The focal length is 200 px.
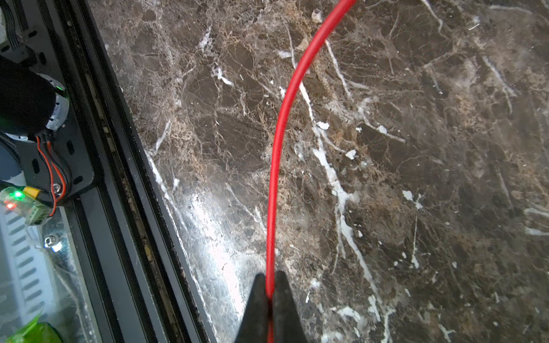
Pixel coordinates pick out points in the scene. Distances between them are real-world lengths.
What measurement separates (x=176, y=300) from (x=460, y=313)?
0.849 feet

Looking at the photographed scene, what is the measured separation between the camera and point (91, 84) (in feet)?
0.752

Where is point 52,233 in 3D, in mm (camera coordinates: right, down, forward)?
(-225, 59, 199)

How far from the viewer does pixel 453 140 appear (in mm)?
198

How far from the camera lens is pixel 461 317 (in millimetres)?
178

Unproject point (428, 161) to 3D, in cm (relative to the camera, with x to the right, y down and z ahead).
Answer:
(14.9, -0.9, 19.6)

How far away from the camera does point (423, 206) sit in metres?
0.191

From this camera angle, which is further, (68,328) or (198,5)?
(198,5)

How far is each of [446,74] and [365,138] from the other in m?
0.106

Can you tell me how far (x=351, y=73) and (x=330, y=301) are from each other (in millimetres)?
212

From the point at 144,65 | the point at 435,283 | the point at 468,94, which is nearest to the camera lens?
the point at 435,283

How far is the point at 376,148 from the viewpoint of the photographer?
0.200 meters

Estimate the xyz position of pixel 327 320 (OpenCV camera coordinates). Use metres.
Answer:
(0.047, 0.125, 0.182)

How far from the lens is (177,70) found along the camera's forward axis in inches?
8.77

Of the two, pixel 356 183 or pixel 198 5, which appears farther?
pixel 198 5

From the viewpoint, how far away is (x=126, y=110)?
0.724ft

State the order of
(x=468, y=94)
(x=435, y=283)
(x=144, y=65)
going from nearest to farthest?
1. (x=435, y=283)
2. (x=468, y=94)
3. (x=144, y=65)

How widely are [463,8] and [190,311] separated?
16.00 inches

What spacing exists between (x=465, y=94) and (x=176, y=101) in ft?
0.986

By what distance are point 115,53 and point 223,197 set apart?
8.17 inches

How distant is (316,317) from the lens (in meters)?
0.183

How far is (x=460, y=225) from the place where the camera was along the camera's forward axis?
188 mm

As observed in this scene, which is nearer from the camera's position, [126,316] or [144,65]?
[126,316]
